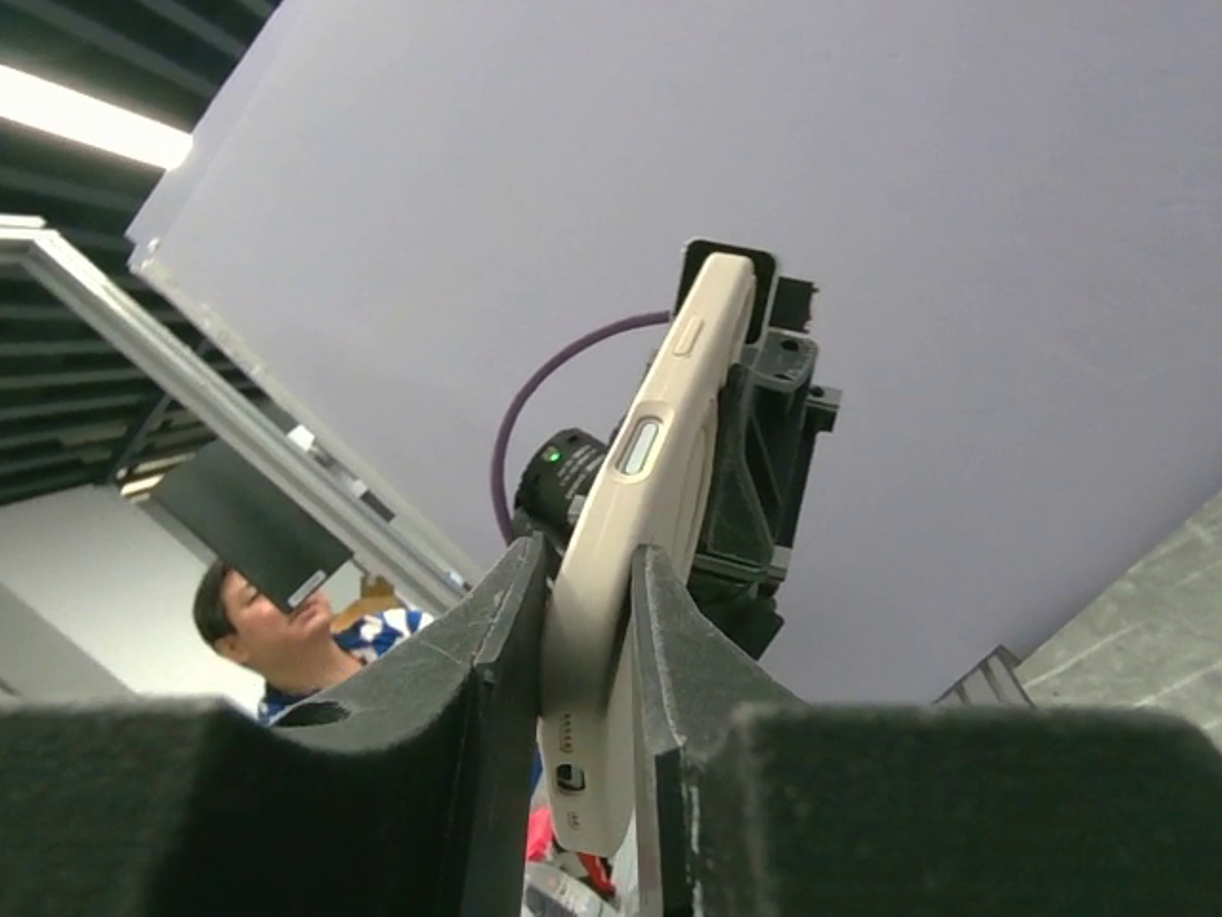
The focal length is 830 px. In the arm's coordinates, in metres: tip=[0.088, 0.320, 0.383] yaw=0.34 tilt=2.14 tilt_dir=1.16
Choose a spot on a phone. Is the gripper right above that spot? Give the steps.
Phone: at (648, 495)
Going straight down, the gripper lands: below the picture
Error right in the picture ≈ 0.015 m
Error up in the picture ≈ 0.001 m
Picture right, in the arm's axes = (cos(yaw), sin(yaw)) = (cos(0.34), sin(0.34)) = (0.943, 0.333)
Picture up, in the arm's axes = (-sin(yaw), cos(yaw)) = (-0.333, 0.943)
Move = error right · picture right + error up · picture up = 0.015 · (0.943, 0.333) + 0.001 · (-0.333, 0.943) = (0.014, 0.006) m
New position = tip + move = (0.088, 0.320) + (0.014, 0.006) = (0.102, 0.326) m
Length of the move = √(0.014² + 0.006²) = 0.015 m
Lined up (within 0.02 m)? 0.015 < 0.02, so yes
